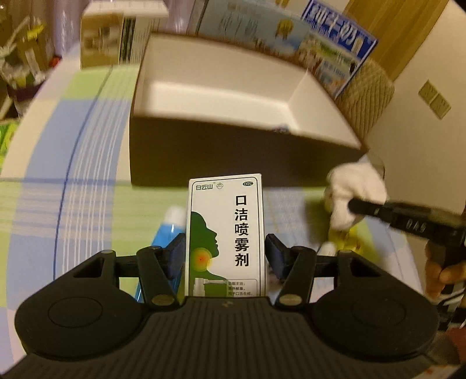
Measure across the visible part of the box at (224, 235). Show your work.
Physical size ≈ 4.6 cm
Opposite edges: (186, 235), (264, 235)
Size in pixels = 264 - 186 = 78 px
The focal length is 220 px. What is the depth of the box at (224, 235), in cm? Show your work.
Depth = focal length · physical size / size in pixels = 220 · 4.6 / 78 = 13.0 cm
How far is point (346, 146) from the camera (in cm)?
27.7
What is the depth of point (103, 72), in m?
0.36
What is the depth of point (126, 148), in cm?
29.3
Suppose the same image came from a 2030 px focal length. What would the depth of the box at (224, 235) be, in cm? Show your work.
Depth = focal length · physical size / size in pixels = 2030 · 4.6 / 78 = 119.7 cm
